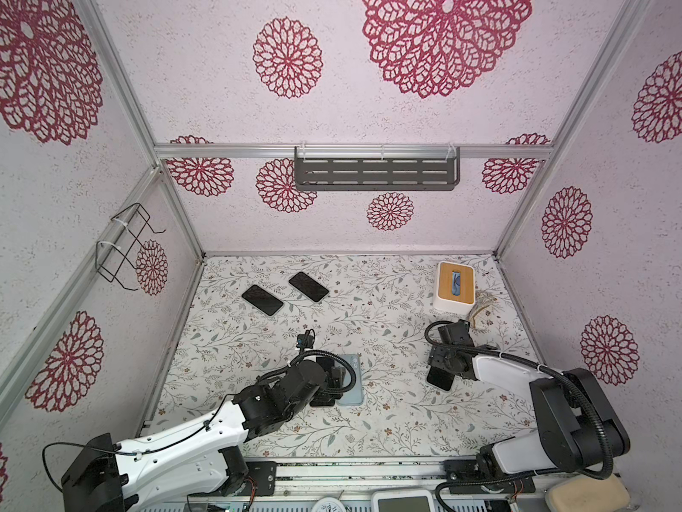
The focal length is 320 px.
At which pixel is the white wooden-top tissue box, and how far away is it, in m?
(456, 282), 1.109 m
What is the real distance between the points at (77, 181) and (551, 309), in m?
1.320
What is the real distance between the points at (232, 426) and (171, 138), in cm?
82.8
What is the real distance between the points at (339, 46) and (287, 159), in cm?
33.2
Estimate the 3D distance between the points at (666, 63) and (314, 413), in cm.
110.6
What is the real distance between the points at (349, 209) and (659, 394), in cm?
93.1
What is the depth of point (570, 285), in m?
0.928
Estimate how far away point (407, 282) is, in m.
1.163
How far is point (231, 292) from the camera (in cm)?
111.4
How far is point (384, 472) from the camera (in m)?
0.778
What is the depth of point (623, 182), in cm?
75.1
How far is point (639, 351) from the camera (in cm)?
71.9
